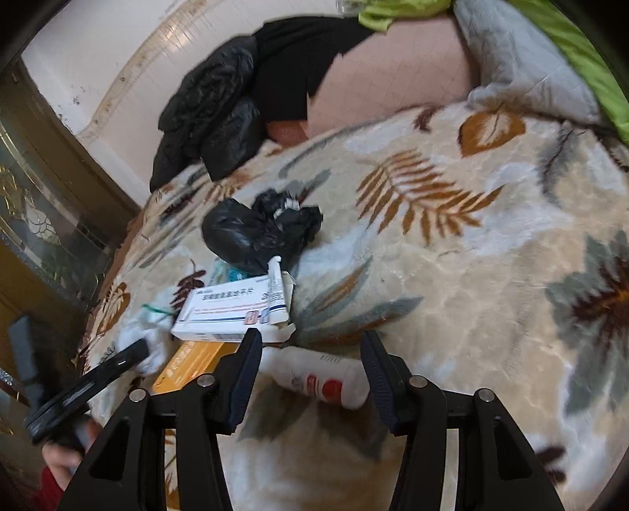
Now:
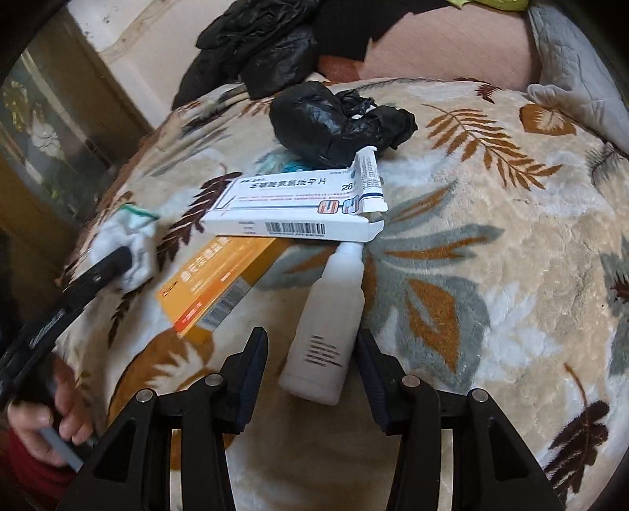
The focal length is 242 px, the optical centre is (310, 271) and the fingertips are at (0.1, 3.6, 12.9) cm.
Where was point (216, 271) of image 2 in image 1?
[188, 369]
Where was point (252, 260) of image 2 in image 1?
[211, 359]
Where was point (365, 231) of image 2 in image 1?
[280, 334]
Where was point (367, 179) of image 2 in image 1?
[272, 293]
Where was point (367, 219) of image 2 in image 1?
[278, 327]
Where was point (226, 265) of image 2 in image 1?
[194, 364]
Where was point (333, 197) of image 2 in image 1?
[255, 307]
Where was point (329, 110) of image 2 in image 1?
[240, 228]
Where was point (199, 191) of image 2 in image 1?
[176, 289]
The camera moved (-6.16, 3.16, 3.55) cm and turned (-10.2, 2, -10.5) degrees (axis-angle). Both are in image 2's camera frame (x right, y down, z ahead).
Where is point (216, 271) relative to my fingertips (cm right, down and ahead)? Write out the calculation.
In image 1: (188, 369)
Lens distortion: too large to triangulate
Estimated depth ≈ 15.0 cm
Right of the camera ≈ -6.2 cm
Down from the camera ≈ 0.0 cm
From the fingertips = (right, down, depth) - fingertips = (-6.2, 0.0, 15.0) - (0.1, 3.6, 12.9) = (-6.3, -3.6, 2.1) cm
Would closing now pinch that exact spot? no
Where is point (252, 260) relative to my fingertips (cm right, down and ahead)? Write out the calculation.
In image 1: (211, 359)
Lens distortion: too large to triangulate
Estimated depth ≈ 14.8 cm
Right of the camera = (x - centre x) × depth / focal length = (252 - 310) × 14.8 / 242 = -3.5 cm
Down from the camera = (y - centre y) × depth / focal length = (260 - 271) × 14.8 / 242 = -0.7 cm
From the fingertips = (right, down, depth) - fingertips = (-3.5, -0.7, 14.8) - (0.1, 3.6, 12.9) = (-3.6, -4.3, 1.9) cm
Would closing now pinch that exact spot? no
